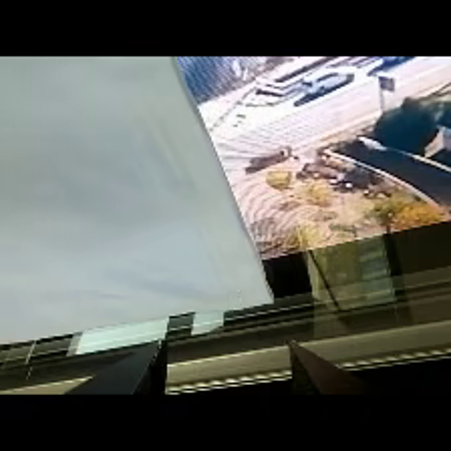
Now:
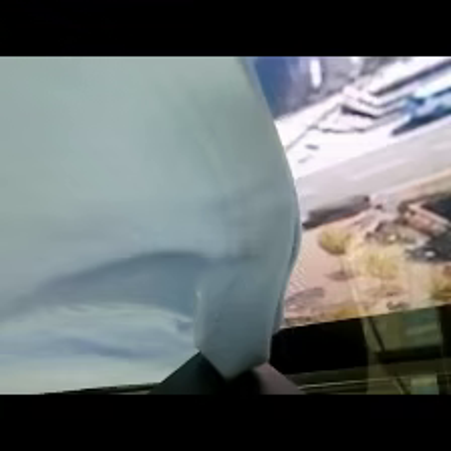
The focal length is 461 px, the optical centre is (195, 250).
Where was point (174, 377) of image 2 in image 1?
on the gripper
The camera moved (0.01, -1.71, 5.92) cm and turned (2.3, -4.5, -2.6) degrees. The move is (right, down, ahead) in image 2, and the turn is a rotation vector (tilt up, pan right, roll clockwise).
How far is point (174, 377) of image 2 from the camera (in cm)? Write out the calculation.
Same point in image 1: it moves with the camera, so can't triangulate
Depth by eye ≈ 14.9 cm
